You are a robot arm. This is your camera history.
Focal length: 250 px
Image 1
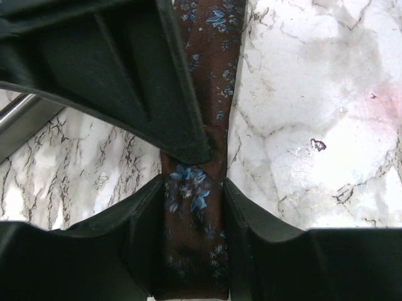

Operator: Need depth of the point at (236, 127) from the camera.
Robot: 16.2 cm.
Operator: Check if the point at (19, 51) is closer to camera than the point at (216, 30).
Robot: yes
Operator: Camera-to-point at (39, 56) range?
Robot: Around 9.4 cm.
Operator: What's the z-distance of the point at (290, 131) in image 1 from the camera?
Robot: Roughly 15.8 cm from the viewpoint.
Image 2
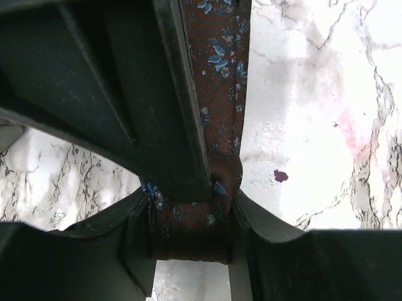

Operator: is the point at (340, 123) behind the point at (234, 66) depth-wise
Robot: yes
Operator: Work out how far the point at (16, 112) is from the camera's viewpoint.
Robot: Maybe 7.3 cm.
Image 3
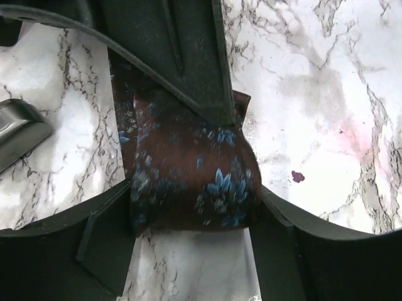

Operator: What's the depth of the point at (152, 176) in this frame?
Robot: Around 10.5 cm.
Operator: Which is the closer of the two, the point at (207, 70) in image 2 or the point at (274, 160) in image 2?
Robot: The point at (207, 70) in image 2 is in front.
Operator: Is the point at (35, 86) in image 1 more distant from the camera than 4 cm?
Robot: yes
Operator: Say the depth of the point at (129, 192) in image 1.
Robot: 15.8 cm, roughly.
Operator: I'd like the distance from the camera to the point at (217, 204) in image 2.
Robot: It's roughly 11.4 cm from the lens.
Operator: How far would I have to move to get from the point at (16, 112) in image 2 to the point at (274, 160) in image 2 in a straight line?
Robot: It's about 13.3 cm.
